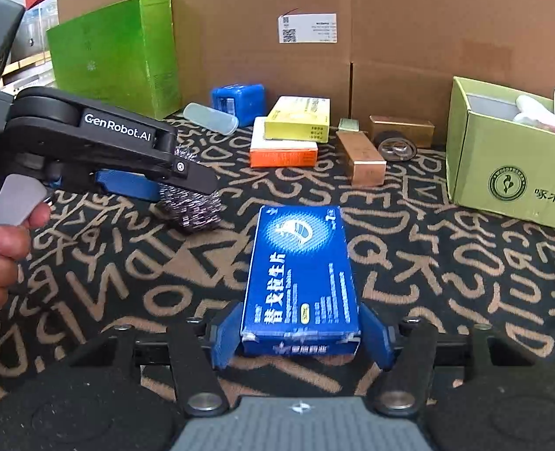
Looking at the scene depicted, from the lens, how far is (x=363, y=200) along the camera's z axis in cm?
26.5

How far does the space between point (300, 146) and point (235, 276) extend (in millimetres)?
164

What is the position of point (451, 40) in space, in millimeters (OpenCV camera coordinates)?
(203, -223, 303)

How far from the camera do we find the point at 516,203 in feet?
0.742

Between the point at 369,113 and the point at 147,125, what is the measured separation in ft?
1.107

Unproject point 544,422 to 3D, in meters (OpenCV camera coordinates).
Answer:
(0.047, 0.036, 0.035)

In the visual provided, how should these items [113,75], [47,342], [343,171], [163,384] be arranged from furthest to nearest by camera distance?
[113,75] → [343,171] → [47,342] → [163,384]

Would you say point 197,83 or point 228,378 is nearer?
point 228,378

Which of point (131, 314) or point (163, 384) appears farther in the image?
point (131, 314)

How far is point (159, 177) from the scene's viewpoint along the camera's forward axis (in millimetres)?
170

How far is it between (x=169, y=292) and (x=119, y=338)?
110 mm

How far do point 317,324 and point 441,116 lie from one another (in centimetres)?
34.5

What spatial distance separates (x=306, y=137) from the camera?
0.322m

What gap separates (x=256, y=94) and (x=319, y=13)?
14.1 cm

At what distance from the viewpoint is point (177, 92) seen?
0.498m

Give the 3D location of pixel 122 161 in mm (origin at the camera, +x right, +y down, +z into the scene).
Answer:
(-76, -31, 144)

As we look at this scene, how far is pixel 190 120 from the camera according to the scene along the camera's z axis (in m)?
0.455

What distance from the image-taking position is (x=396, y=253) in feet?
0.691

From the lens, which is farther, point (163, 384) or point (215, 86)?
point (215, 86)

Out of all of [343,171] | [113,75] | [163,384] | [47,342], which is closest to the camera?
[163,384]

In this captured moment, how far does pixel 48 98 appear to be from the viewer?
0.340ft

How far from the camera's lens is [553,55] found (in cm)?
24.7

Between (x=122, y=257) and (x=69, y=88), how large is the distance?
1.621ft
